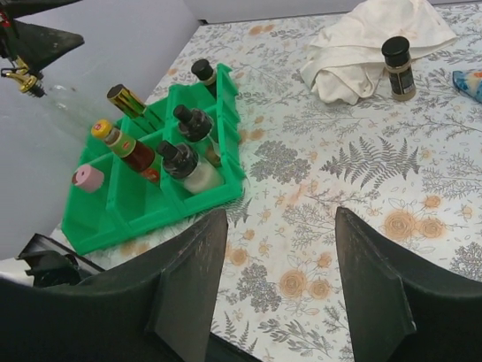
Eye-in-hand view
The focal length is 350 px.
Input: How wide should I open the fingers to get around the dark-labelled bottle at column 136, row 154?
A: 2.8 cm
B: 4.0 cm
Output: B
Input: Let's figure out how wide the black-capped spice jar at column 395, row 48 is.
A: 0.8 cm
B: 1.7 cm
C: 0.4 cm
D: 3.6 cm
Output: D
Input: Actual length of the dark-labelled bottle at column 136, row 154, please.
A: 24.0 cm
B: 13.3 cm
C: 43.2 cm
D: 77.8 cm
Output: B
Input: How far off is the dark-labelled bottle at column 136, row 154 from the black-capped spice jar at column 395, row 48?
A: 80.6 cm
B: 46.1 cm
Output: B
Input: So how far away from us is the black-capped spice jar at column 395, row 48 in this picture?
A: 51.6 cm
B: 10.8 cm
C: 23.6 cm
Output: A
